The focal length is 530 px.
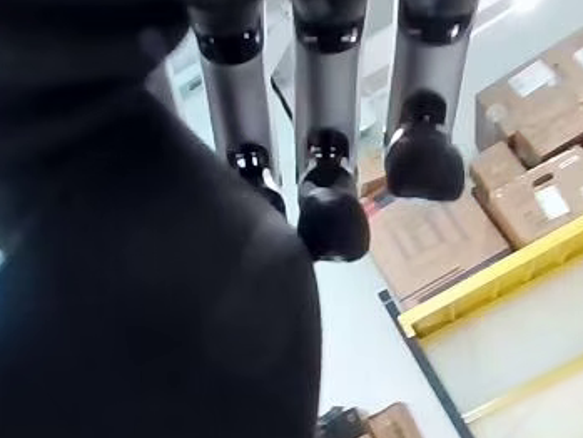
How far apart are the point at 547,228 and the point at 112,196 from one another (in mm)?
1243

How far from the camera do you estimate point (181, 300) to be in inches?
2.54

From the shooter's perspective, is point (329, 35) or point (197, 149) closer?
point (197, 149)

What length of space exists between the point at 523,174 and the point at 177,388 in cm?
128.8

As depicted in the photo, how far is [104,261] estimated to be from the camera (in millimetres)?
62

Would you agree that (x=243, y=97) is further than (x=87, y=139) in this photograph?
Yes

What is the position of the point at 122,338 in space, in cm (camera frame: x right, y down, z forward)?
(-1.9, 1.4, 5.8)

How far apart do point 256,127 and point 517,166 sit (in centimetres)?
124.2

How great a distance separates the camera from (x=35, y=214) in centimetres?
6.4

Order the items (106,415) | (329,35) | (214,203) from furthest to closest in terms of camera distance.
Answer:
(329,35) → (214,203) → (106,415)

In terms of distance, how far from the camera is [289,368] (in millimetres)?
69

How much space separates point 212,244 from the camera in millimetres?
71

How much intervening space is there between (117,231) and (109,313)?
11mm

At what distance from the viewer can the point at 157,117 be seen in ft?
0.251

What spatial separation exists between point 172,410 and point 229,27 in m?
0.099

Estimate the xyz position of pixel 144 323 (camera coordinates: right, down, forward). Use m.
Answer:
(-0.017, 0.012, 0.060)

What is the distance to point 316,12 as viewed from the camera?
0.113 meters

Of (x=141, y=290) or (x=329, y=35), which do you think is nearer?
(x=141, y=290)

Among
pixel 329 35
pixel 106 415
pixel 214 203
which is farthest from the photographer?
pixel 329 35

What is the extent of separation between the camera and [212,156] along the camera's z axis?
82mm

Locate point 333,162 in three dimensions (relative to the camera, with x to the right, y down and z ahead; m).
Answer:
(0.010, -0.013, 0.135)

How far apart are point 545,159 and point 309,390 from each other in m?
1.308

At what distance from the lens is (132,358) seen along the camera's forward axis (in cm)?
5.8
